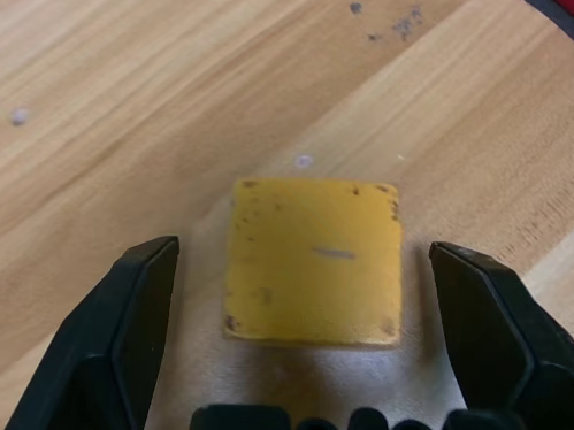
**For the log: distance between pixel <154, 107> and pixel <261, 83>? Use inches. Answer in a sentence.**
The distance separating pixel <154, 107> and pixel <261, 83> is roughly 1.5 in.

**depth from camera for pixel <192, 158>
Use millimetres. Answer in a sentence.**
The distance between the lens and pixel <192, 158> is 148 mm.

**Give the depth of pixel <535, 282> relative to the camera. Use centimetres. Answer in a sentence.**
Pixel <535, 282> is at a depth of 13.4 cm.

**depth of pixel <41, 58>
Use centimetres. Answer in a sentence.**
Seen from the camera, pixel <41, 58> lies at a depth of 16.0 cm.

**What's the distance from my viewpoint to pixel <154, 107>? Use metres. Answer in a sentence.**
Seen from the camera, pixel <154, 107> lies at a depth of 0.153 m.

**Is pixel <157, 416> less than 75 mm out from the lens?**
Nope.

